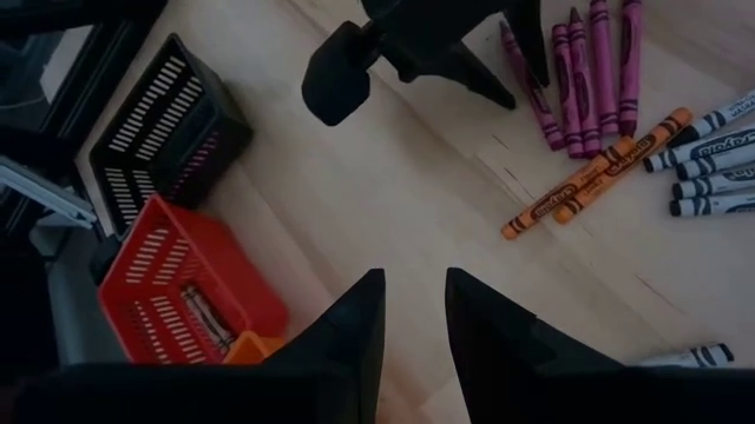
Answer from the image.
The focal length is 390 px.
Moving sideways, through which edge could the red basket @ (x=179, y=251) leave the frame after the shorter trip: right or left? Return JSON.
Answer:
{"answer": "left"}
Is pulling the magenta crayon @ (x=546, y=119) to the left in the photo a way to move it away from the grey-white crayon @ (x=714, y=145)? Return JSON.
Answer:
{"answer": "yes"}
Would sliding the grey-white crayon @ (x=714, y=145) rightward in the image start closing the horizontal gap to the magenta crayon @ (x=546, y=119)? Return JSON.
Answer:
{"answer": "no"}
